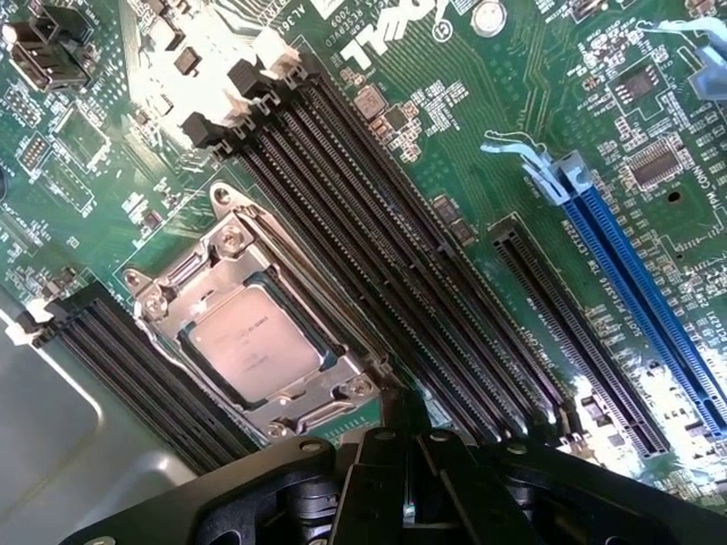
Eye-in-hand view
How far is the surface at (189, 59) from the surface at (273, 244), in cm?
Around 6 centimeters, point to point.
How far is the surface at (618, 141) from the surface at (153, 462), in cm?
Around 23 centimeters, point to point.
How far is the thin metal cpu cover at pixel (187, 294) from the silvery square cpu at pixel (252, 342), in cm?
Around 3 centimeters, point to point.
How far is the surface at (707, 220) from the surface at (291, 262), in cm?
Around 12 centimeters, point to point.
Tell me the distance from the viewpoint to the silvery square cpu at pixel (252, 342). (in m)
The camera is 0.16 meters from the silvery square cpu at pixel (252, 342).
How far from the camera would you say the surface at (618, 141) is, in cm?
The surface at (618, 141) sits about 11 centimeters away.
